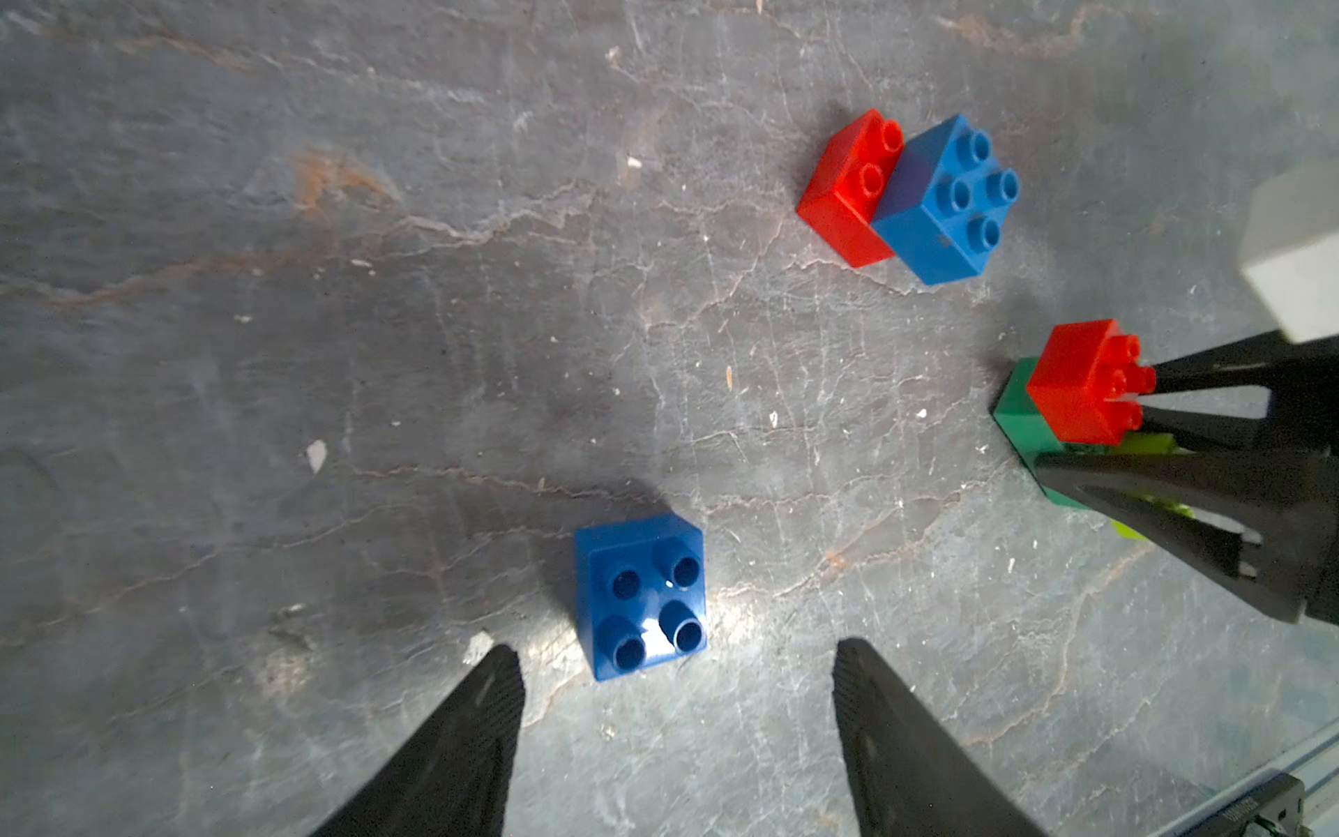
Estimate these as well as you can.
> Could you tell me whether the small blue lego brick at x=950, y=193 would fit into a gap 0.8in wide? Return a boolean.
false
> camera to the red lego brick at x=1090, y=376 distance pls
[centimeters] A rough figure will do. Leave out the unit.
17
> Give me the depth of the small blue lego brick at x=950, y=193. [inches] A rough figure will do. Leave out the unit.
5
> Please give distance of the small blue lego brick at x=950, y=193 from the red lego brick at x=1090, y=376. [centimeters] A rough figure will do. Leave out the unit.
9
